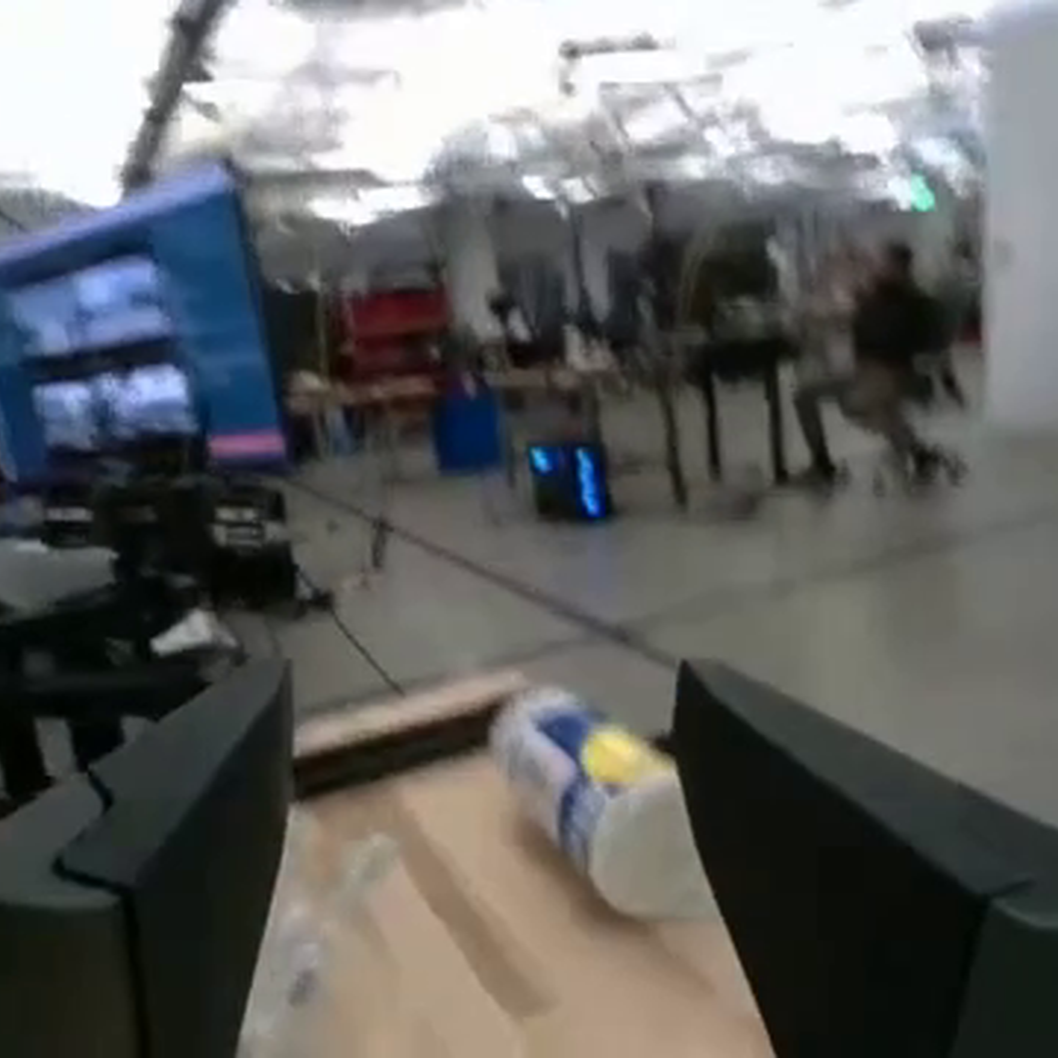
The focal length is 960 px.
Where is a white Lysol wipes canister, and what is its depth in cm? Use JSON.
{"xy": [592, 780], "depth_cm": 71.1}
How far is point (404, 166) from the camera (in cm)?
615.5
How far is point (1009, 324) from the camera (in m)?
5.496
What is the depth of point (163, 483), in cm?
77.7
